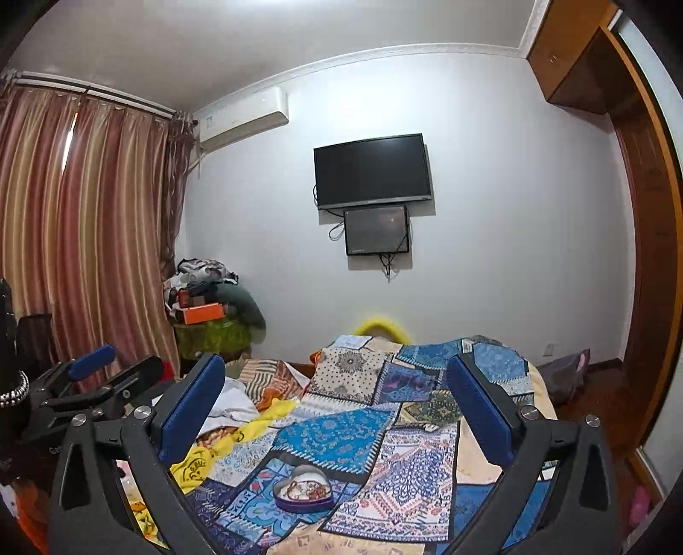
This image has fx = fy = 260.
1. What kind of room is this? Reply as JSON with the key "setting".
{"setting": "bedroom"}
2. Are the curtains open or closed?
Mostly closed
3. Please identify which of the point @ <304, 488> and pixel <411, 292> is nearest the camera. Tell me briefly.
The point @ <304, 488> is the nearer one.
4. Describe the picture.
A gripper with blue pads reaches over a bed with a patchwork cover, in a room with striped curtains and a screen mounted on a white wall.
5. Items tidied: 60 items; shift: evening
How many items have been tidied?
60 items
